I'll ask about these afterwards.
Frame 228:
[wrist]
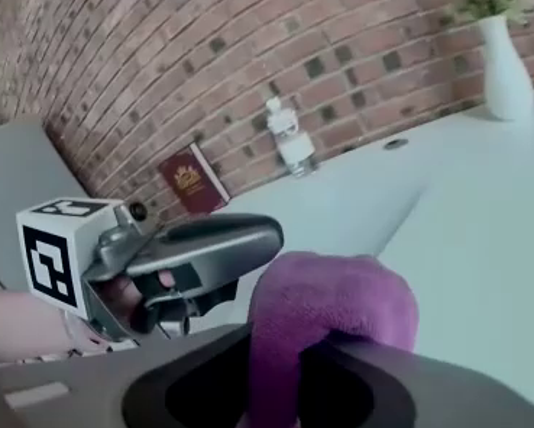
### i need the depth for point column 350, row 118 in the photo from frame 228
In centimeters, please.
51.9

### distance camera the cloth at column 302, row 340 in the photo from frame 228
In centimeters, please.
8.0

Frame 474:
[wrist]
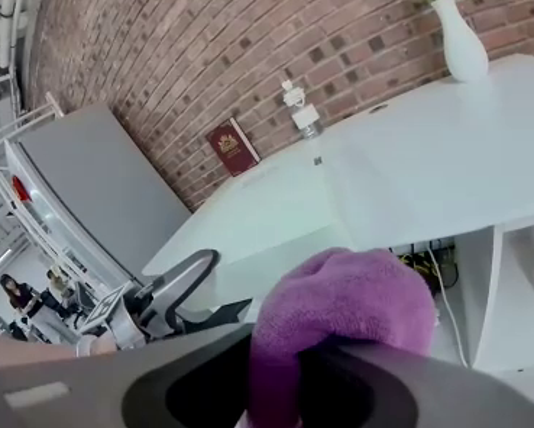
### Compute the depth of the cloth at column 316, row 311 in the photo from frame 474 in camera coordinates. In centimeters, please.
8.0

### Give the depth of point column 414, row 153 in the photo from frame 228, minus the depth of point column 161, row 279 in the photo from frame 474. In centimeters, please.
16.9

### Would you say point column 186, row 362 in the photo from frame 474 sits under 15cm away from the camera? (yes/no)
Yes.

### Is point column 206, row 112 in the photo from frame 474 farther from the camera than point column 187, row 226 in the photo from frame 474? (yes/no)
Yes.

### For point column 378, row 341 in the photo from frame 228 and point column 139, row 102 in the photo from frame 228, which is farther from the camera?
point column 139, row 102 in the photo from frame 228

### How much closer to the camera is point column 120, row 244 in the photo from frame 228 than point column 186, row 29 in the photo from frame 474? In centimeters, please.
54.3

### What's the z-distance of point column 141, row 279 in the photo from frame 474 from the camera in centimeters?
94.7

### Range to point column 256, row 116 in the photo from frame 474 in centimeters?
82.7

